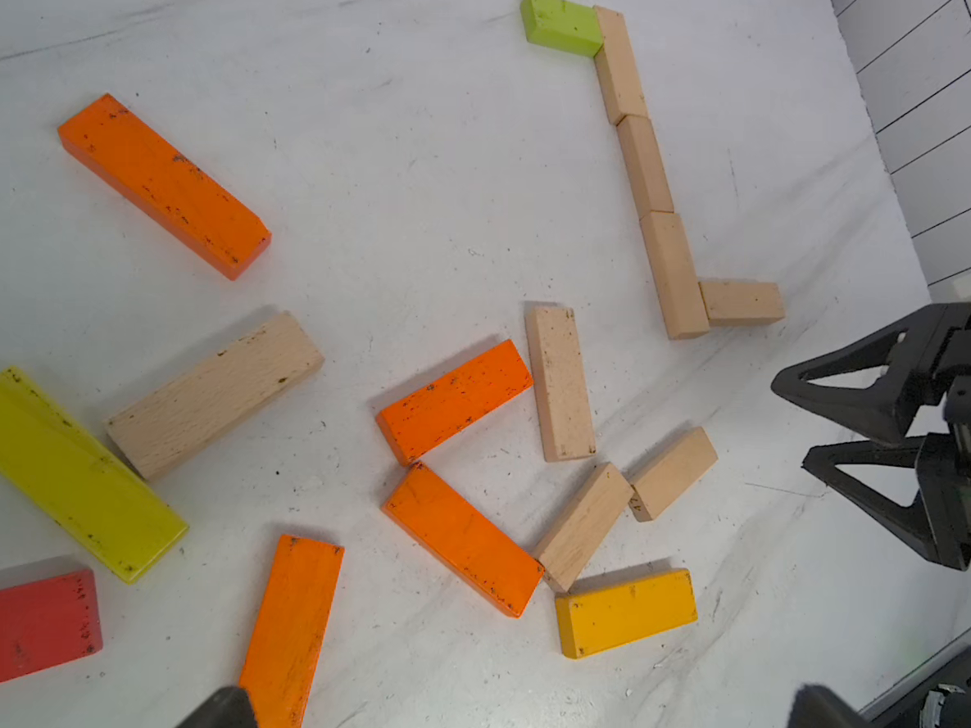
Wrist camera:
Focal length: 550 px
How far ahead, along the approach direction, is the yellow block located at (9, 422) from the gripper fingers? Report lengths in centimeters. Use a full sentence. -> Along where the gripper points, the separation between its tips and the yellow block located at (9, 422) is 12.2 cm.
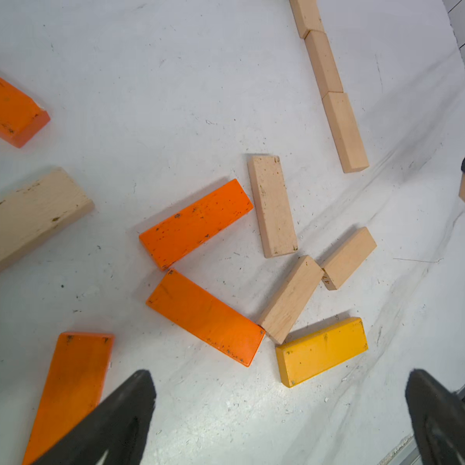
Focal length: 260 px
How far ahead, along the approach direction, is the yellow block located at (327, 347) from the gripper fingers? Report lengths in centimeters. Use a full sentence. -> Along where the gripper points, the separation between its tips and the yellow block located at (327, 347) is 10.3 cm.
